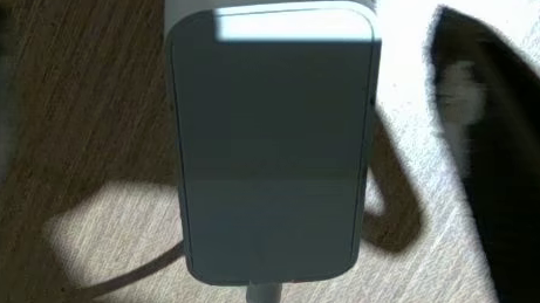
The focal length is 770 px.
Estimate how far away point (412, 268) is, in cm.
16.6
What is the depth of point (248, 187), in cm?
10.9
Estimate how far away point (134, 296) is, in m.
0.173
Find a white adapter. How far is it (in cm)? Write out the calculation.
Pixel: (273, 29)
Edges: (169, 82), (377, 69)
Span in the image = √((377 − 169)² + (82 − 69)²) = 208 px
True span ≈ 2.7 cm
Depth = focal length × true span ÷ span in the image = 770 × 2.7 ÷ 208 = 10.0 cm
